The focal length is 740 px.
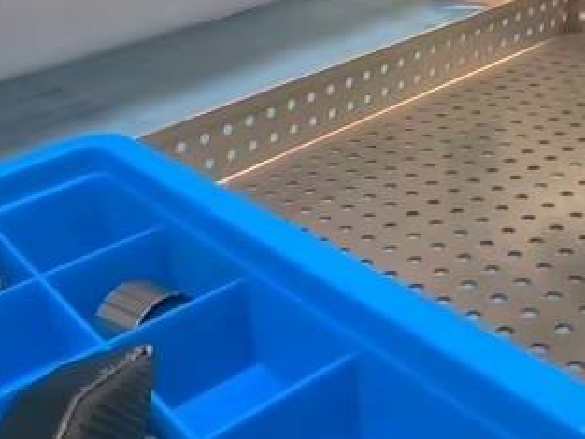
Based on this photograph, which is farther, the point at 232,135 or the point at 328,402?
the point at 232,135

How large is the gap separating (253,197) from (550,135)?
0.171m

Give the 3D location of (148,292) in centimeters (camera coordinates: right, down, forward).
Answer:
(-5.0, 2.5, 25.3)

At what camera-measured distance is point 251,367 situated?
0.253 metres

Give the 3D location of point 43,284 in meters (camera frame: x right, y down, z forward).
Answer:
(-0.087, 0.023, 0.256)

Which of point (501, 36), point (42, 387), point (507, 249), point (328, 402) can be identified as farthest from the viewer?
point (501, 36)

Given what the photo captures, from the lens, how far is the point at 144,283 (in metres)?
0.258

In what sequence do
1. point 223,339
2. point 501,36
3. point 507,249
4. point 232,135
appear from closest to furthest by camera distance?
point 223,339 < point 507,249 < point 232,135 < point 501,36

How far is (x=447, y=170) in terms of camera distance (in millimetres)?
391

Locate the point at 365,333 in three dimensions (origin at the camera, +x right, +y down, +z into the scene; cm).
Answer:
(2.1, 3.3, 20.8)

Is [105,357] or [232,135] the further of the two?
[232,135]

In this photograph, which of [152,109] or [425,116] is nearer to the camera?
[425,116]

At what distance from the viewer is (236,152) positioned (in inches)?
16.18

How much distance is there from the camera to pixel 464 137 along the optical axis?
426 mm

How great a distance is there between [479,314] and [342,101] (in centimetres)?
20.7

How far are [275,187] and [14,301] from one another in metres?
0.171

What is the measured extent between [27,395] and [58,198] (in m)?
0.238

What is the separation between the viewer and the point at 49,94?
58.9 centimetres

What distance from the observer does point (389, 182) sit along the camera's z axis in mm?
386

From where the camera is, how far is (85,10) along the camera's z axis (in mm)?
646

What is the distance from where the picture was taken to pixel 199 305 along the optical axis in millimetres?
239

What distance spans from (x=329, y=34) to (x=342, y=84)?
0.217 meters
